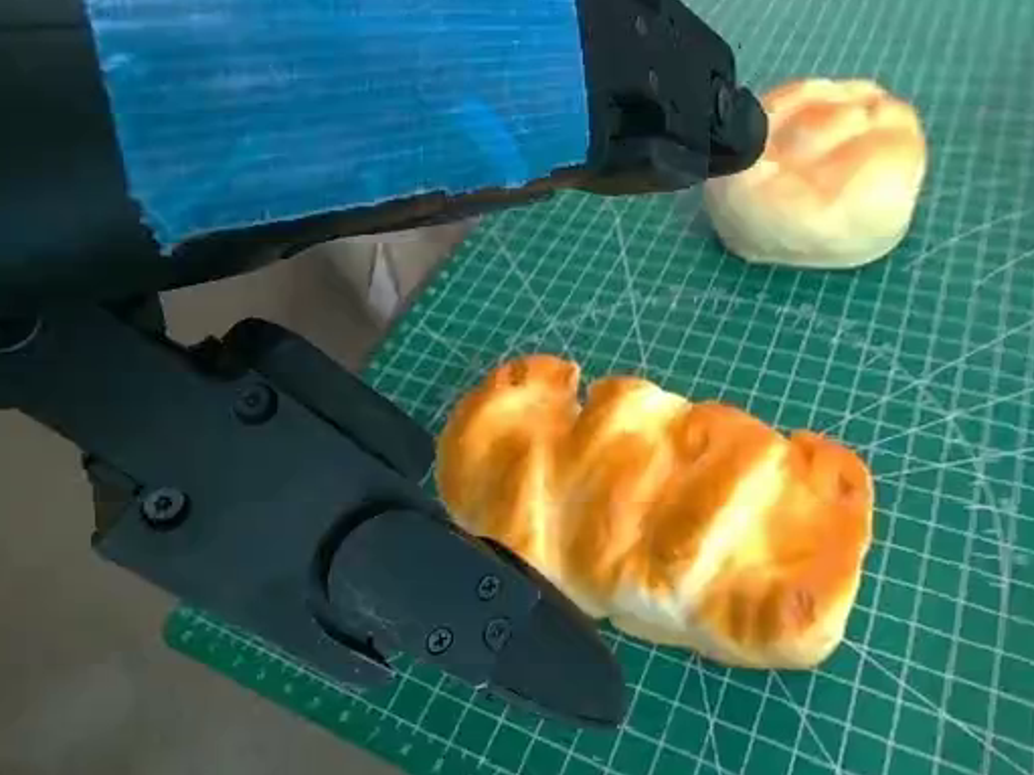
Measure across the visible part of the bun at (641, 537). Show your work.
True size ≈ 6.1 cm
Edges: (615, 624), (683, 399)
Apparent size = √((683 − 615)² + (624 − 399)²) = 235 px
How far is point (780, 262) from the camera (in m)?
0.281
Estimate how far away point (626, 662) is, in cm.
20.6
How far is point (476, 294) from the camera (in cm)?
30.0
